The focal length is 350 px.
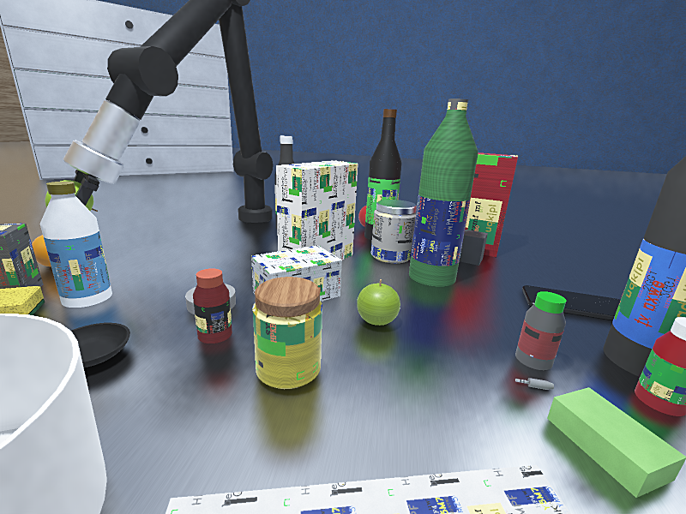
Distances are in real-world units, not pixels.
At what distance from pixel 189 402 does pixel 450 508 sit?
9.97 inches

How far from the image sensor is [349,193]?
0.692 m

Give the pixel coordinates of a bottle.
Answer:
(75, 248)

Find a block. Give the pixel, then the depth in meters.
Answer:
[616,441], 0.296 meters

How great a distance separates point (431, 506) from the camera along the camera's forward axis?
26.4cm

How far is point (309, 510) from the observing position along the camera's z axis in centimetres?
25.7

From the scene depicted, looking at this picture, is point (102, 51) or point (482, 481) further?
point (102, 51)

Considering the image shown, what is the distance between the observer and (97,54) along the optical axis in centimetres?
138.1

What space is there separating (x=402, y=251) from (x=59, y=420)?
1.957 feet

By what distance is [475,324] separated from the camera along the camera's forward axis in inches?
20.29

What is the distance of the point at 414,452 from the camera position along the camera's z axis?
30.7cm

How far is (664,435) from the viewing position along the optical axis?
0.338 m

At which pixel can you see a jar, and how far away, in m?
[393,230], 0.698 m

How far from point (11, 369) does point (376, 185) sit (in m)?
0.687

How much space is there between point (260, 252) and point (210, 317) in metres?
0.336

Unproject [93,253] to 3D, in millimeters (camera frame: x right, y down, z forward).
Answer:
(-356, -6, 502)

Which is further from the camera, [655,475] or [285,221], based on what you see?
[285,221]

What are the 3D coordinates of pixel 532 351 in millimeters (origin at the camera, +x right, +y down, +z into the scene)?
(227, 113, 419)

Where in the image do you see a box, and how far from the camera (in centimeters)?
(316, 206), 61.9 centimeters

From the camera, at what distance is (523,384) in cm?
39.8

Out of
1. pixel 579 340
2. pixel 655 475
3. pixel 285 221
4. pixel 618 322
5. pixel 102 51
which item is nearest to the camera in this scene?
pixel 655 475
